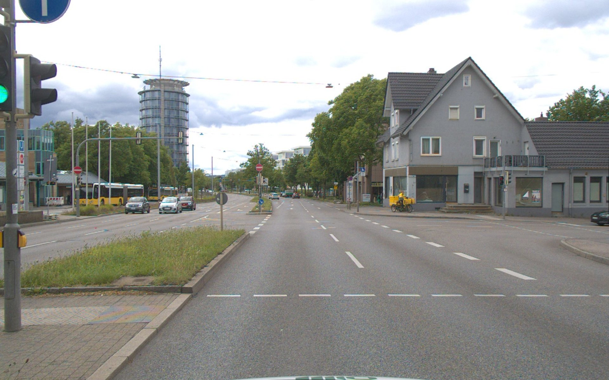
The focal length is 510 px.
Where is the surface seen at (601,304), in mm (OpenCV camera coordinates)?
(4243, 1630, 7430)

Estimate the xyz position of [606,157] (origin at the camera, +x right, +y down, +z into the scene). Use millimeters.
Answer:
(22560, -2160, 38933)

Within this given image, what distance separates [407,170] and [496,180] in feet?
23.1

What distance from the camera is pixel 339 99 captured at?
203ft

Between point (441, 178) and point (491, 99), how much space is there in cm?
744

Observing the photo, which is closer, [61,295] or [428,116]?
[61,295]

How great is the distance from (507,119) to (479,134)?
8.77ft

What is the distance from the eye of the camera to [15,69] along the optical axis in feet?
18.0

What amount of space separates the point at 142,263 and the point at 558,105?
5032 cm

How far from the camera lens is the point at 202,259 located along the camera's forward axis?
9931mm

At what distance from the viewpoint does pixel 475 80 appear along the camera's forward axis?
4209cm

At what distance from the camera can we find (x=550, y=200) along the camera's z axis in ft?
125

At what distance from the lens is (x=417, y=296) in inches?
312

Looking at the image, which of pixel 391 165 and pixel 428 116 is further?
pixel 391 165

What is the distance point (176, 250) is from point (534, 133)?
3686 centimetres

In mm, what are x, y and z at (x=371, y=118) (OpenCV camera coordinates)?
(7056, -7324, 57871)

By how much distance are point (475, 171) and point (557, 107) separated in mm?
15976

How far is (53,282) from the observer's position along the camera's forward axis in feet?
25.2

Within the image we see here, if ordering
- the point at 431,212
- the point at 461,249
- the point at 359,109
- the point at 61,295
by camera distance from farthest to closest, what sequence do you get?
the point at 359,109, the point at 431,212, the point at 461,249, the point at 61,295

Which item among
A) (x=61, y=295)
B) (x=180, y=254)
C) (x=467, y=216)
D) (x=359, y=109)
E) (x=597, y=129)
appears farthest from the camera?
(x=359, y=109)

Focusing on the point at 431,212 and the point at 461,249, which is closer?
the point at 461,249

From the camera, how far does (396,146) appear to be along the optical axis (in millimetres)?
47022

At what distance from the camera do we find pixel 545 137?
132 feet
